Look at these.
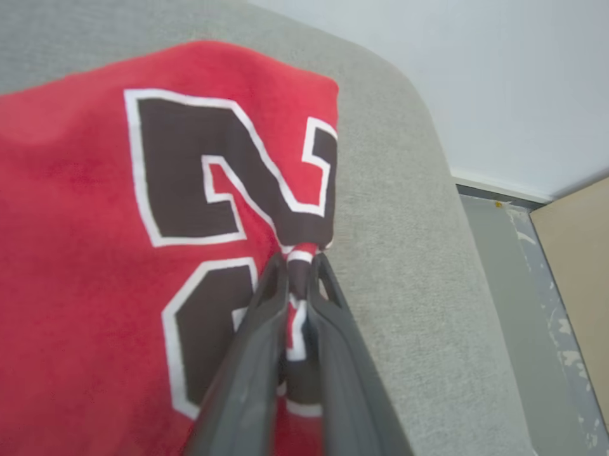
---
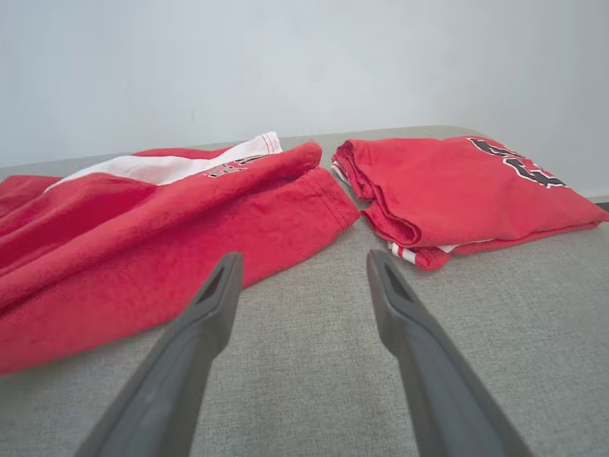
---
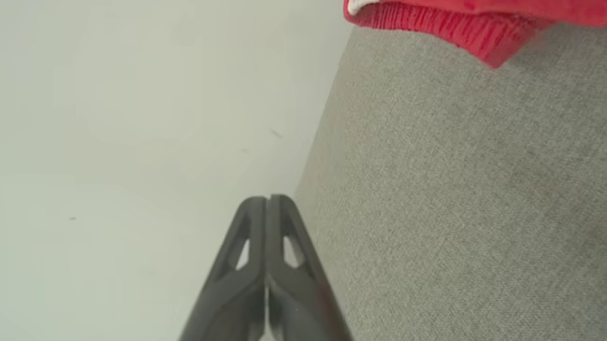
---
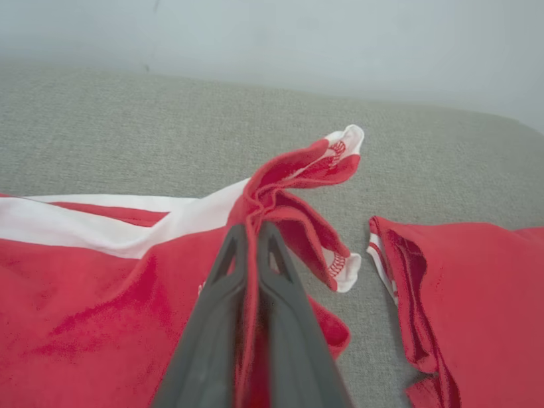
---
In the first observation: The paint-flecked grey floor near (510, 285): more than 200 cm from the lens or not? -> nope
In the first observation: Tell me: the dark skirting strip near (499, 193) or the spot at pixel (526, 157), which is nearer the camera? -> spot at pixel (526, 157)
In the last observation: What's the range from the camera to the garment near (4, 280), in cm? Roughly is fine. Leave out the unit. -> 16
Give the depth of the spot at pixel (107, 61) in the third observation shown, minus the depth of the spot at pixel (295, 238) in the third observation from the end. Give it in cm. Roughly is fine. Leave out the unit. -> 23
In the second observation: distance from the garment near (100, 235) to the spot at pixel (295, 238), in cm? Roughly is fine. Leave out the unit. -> 13
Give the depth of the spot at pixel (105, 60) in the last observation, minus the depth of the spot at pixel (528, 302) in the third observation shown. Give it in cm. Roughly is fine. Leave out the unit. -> 27
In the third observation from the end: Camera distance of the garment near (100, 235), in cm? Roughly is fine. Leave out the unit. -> 19
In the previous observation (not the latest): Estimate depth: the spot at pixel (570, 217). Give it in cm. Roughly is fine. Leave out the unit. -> 18
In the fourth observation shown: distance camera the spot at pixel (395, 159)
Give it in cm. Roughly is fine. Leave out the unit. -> 29
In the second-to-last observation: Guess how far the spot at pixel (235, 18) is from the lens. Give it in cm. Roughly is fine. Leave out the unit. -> 49
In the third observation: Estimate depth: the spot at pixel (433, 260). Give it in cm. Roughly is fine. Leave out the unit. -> 25
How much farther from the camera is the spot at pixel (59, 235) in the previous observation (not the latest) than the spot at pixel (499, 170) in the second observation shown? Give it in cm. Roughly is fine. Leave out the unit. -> 23
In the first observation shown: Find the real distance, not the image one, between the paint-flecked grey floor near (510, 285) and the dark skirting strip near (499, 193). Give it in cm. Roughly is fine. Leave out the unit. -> 25
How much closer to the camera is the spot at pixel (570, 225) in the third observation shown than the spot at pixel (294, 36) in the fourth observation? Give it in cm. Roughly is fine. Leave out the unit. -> 25
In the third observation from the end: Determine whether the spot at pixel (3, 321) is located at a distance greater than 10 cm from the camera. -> yep
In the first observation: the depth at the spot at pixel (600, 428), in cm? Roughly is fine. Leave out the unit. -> 67
